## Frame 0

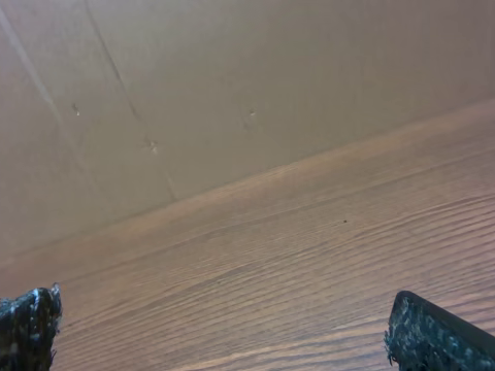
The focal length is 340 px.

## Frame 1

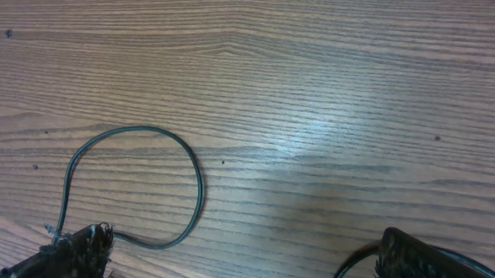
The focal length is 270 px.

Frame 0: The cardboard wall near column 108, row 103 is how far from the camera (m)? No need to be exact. 0.58
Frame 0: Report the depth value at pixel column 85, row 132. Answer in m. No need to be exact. 0.60
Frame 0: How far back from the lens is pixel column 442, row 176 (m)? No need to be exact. 0.44
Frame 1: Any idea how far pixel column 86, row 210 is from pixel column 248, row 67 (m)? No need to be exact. 0.22
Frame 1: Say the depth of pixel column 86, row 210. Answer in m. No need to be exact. 0.28
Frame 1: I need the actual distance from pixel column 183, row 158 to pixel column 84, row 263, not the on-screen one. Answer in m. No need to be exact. 0.18
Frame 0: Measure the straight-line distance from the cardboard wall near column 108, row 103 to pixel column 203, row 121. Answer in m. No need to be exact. 0.17
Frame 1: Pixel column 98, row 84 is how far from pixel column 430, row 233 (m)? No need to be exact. 0.33
